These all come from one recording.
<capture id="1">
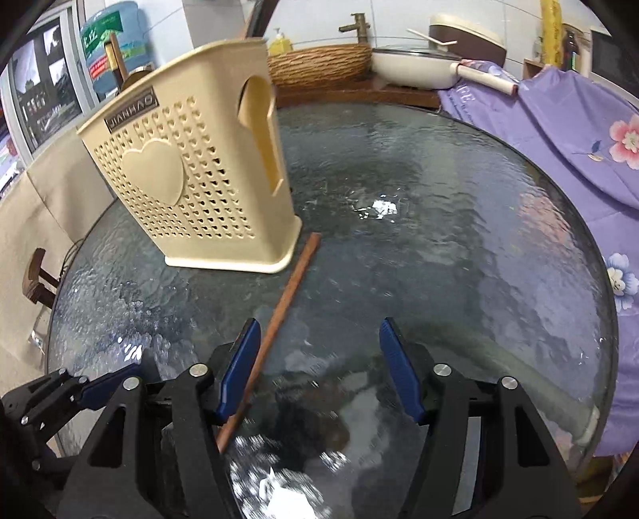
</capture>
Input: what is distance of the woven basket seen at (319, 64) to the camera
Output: approximately 56.2cm
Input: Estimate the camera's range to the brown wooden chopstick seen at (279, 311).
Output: approximately 15.9cm
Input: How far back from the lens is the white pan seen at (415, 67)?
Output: approximately 47.8cm
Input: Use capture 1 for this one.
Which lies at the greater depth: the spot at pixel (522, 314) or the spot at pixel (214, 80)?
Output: the spot at pixel (522, 314)
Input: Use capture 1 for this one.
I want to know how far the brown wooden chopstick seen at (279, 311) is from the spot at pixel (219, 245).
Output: approximately 6.8cm
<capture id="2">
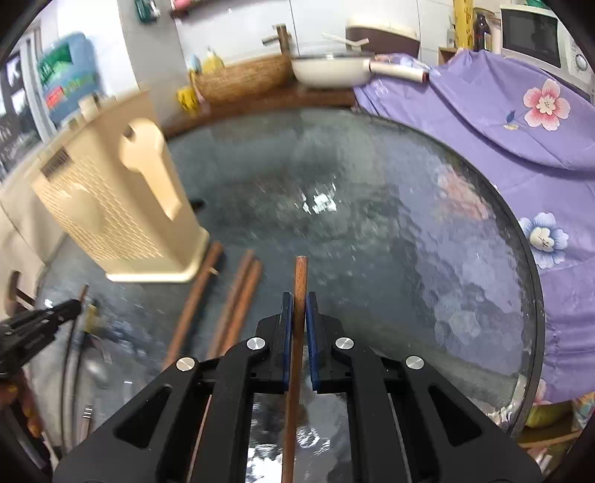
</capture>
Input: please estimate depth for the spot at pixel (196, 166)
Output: approximately 35.0cm
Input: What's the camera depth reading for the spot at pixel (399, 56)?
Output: approximately 50.5cm
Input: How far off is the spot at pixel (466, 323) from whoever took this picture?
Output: approximately 12.3cm
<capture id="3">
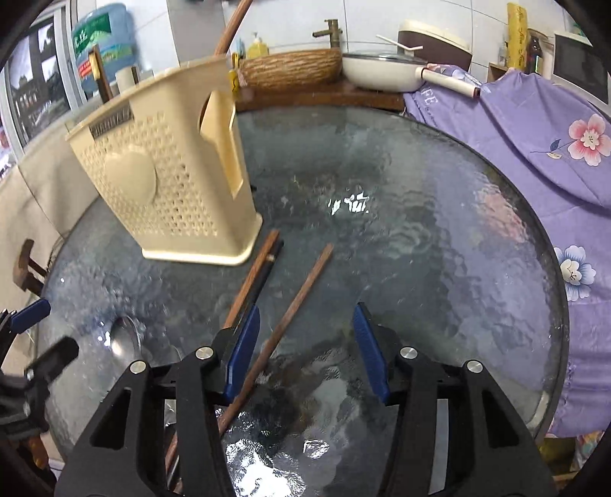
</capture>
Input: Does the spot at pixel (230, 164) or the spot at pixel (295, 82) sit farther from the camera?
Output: the spot at pixel (295, 82)
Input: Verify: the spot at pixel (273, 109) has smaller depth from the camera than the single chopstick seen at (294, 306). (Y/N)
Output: N
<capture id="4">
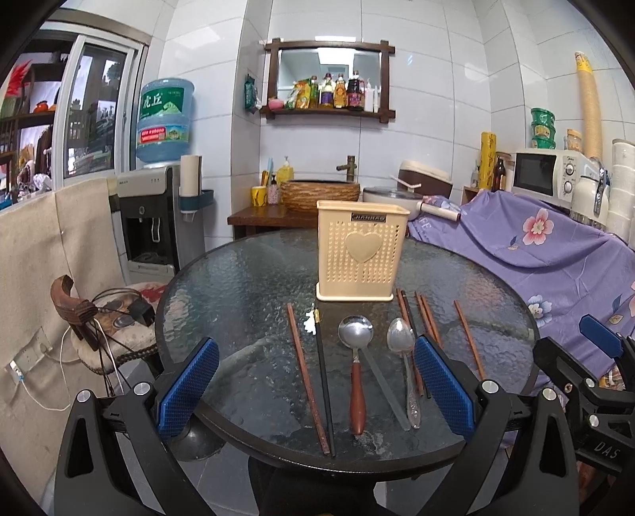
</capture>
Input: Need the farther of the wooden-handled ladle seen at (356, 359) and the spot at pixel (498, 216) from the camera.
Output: the spot at pixel (498, 216)
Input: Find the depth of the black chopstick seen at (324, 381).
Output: approximately 24.8cm
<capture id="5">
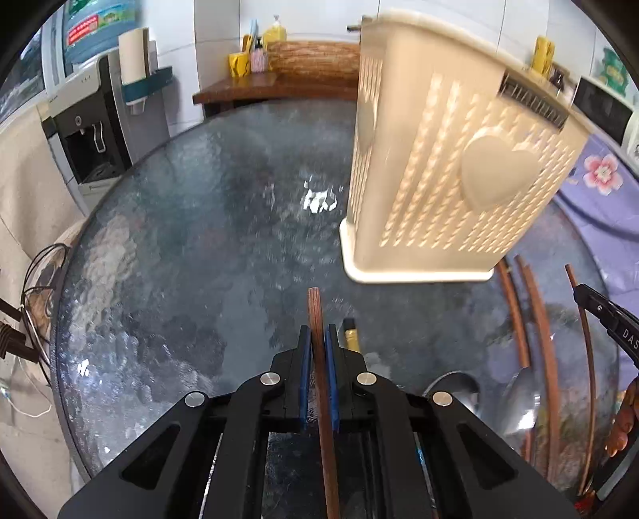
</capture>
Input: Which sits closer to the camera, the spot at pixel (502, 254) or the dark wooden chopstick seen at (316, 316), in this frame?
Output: the dark wooden chopstick seen at (316, 316)
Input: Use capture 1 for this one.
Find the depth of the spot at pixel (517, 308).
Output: approximately 13.4cm
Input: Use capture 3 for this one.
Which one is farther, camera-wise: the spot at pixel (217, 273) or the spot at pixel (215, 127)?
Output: the spot at pixel (217, 273)
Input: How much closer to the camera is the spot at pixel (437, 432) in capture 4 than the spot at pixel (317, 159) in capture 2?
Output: 12.2cm
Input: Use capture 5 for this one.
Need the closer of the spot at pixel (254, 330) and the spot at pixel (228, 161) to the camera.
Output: the spot at pixel (254, 330)
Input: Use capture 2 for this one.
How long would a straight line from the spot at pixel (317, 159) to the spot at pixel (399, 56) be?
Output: approximately 60.8cm
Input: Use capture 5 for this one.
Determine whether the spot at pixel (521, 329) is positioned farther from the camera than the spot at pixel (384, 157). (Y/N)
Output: Y
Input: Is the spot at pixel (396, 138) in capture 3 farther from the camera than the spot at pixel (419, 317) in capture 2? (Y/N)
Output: Y
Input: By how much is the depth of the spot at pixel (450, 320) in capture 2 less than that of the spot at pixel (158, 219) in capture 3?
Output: 3.8cm
